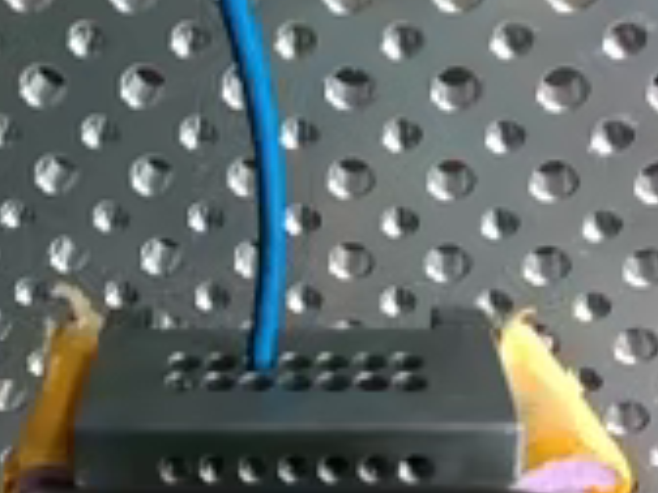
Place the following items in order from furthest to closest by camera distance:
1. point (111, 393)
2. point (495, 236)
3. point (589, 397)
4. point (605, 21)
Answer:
point (589, 397) → point (495, 236) → point (605, 21) → point (111, 393)

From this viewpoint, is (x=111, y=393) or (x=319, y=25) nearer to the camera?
(x=111, y=393)

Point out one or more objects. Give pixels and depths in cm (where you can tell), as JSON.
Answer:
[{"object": "blue cable", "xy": [248, 56]}, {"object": "black connector", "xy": [303, 455], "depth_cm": 11.6}]

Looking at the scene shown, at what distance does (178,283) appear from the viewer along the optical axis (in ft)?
0.831

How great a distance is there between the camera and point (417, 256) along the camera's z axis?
24.6cm

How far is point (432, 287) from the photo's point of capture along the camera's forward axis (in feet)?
0.822

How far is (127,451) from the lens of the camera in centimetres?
11.6

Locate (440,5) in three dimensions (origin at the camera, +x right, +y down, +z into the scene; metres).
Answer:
(0.020, -0.044, 0.216)

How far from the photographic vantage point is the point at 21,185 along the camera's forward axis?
241 mm

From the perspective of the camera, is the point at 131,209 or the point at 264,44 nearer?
the point at 264,44

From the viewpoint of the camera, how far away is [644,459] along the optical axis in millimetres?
274

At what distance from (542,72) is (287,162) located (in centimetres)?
5.2

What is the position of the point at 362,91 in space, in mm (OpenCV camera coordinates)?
(7, -31, 232)

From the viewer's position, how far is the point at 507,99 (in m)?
0.226

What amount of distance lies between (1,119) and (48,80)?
1.3 centimetres

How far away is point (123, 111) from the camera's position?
23.1 centimetres

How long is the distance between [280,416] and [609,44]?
0.130 metres

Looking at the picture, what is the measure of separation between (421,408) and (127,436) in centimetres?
2.9
